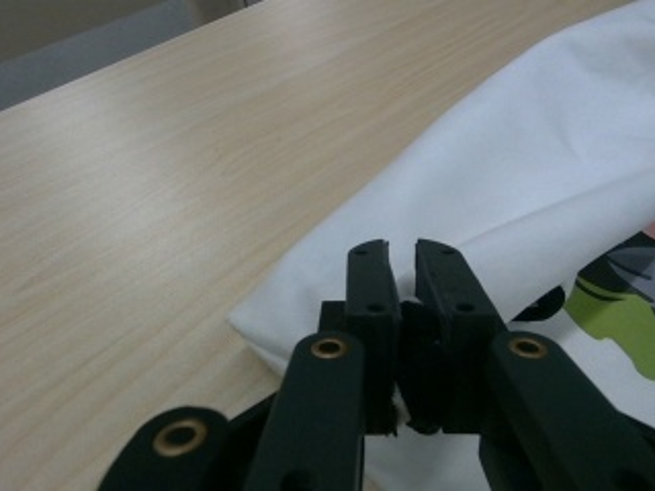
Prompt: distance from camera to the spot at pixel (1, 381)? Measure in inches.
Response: 6.7 inches

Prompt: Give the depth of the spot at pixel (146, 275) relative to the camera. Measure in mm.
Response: 192 millimeters

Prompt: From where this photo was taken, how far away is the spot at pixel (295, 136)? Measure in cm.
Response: 23.8 centimeters

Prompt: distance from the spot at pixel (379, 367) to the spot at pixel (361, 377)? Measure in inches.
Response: 0.6 inches

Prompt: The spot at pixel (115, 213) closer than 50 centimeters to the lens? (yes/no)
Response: Yes

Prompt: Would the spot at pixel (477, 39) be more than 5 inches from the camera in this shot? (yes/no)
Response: Yes

